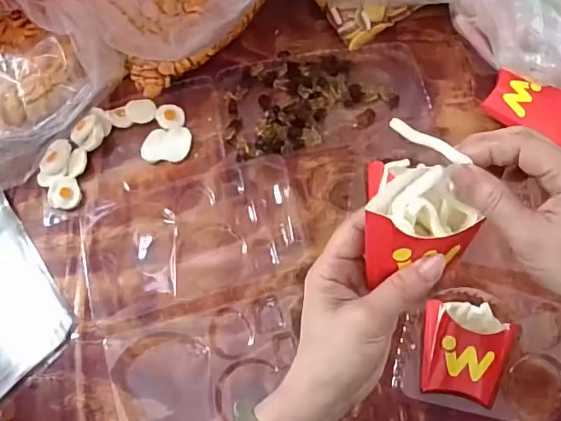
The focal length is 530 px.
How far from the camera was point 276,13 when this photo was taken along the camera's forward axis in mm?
581

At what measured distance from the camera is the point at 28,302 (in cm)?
46.1

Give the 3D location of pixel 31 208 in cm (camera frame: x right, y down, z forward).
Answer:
(-26.5, -1.5, 51.2)

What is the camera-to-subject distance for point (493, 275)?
1.426 feet

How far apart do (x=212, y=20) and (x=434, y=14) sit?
0.26 meters

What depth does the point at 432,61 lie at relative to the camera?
21.34 inches

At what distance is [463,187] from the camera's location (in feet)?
0.92

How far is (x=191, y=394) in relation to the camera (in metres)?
0.41

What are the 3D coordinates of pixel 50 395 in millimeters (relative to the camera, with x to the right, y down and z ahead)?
(-220, 155, 432)

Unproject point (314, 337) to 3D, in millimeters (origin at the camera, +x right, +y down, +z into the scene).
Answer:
(20, 74, 300)

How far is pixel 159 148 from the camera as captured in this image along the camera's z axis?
508 millimetres

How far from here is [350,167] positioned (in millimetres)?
486

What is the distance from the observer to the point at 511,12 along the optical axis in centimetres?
43.9
